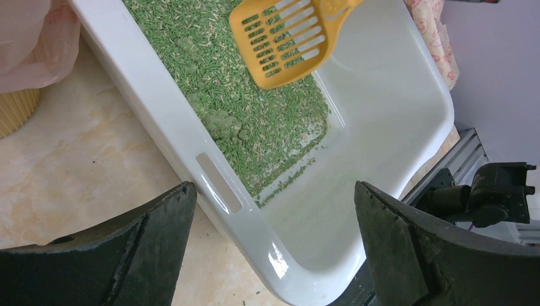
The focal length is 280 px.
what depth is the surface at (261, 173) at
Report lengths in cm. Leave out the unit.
33.0
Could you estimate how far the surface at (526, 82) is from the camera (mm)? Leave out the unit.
589
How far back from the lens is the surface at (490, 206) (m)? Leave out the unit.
0.397
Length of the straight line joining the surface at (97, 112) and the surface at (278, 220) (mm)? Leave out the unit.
214
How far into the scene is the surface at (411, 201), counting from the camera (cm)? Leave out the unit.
48.3
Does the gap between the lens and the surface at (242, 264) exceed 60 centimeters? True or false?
False
